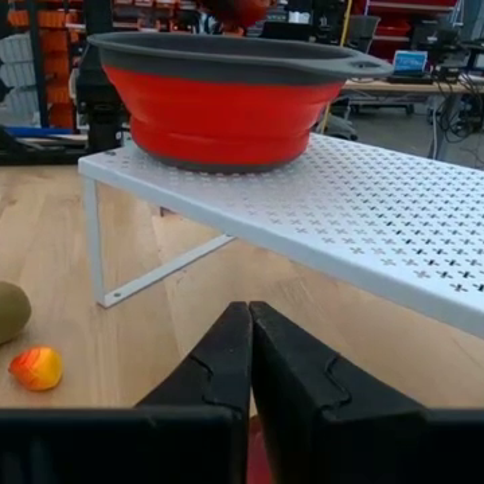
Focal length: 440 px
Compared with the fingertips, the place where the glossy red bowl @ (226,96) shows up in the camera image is higher.
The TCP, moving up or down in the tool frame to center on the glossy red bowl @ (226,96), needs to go 48 millimeters up.
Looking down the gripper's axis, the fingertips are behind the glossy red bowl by 165 millimeters.
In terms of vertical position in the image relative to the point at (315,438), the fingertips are further up.
